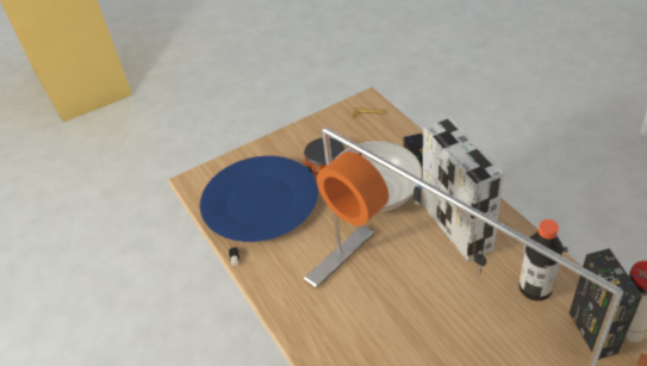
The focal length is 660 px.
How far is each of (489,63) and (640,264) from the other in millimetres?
1824

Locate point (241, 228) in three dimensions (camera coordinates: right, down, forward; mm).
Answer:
(-156, 86, 1294)

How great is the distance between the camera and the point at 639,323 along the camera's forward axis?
1005mm

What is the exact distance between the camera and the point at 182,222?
222.3 cm

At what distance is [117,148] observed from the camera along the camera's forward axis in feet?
8.24

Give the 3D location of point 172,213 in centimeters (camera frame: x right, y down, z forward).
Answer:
(-49.8, 10.1, 225.4)

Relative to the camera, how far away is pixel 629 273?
0.98 m

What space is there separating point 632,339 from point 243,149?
861 mm

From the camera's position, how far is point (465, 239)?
116.7 centimetres

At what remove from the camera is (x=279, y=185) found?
137.2 centimetres

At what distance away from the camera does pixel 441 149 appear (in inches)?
44.12

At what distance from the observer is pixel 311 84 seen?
2.69 metres

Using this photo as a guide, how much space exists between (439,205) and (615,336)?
0.38m

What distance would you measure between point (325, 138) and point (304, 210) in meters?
0.32

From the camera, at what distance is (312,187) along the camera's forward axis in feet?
4.41

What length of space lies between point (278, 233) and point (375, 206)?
0.34 m

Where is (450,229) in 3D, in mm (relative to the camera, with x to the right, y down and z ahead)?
(236, 86, 1211)
